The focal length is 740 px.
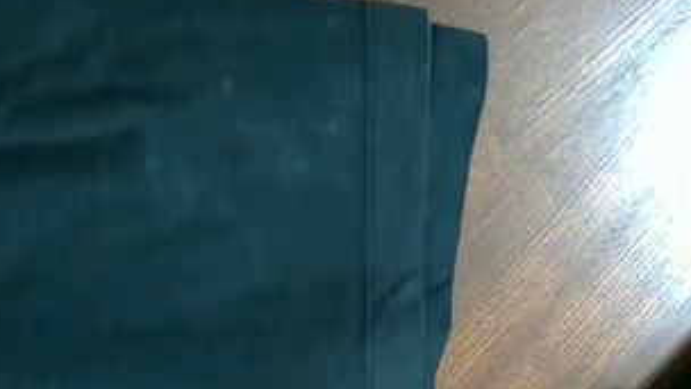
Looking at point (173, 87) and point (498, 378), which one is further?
point (498, 378)

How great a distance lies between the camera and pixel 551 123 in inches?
12.07

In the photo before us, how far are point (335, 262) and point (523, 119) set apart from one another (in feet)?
0.323

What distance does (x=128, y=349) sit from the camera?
0.301 meters

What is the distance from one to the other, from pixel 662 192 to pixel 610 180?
26 mm

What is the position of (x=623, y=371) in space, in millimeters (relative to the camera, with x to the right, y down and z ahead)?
(130, 82, 326)

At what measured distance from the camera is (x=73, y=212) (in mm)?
296

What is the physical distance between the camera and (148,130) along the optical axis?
29.3cm

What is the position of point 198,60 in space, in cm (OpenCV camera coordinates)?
(-5.4, -5.0, 29.0)

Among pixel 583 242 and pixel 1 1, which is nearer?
pixel 1 1

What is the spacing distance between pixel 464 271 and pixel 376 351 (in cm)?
5.1

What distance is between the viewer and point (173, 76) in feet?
0.954

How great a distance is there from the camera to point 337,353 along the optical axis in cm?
30.6

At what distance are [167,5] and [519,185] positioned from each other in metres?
0.155

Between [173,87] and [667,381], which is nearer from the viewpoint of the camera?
[173,87]

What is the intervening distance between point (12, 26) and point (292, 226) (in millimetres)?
124

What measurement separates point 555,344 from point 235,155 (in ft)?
0.531

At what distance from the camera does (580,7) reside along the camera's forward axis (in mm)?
301

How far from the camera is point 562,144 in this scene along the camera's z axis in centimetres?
30.8

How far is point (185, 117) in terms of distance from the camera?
0.960 ft

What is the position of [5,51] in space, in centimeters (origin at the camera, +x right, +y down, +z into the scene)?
(-12.2, -5.1, 28.8)
